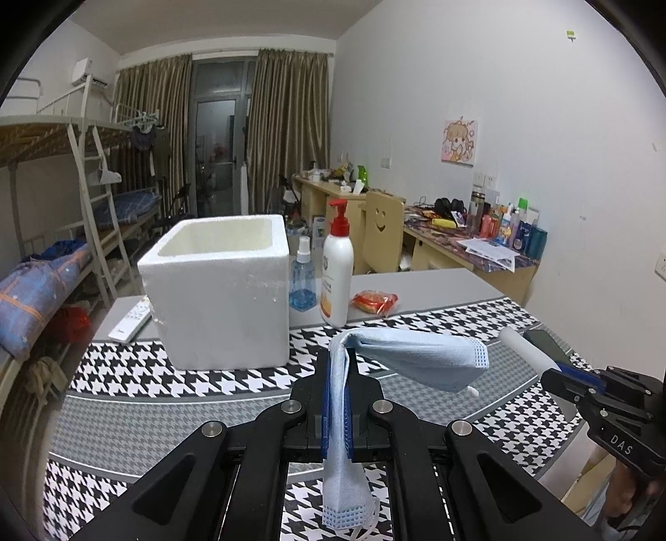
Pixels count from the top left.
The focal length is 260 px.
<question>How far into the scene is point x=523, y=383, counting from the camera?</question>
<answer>12.1 in</answer>
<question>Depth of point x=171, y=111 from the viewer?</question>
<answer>92.0 in</answer>
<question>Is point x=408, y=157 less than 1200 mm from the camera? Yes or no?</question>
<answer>no</answer>
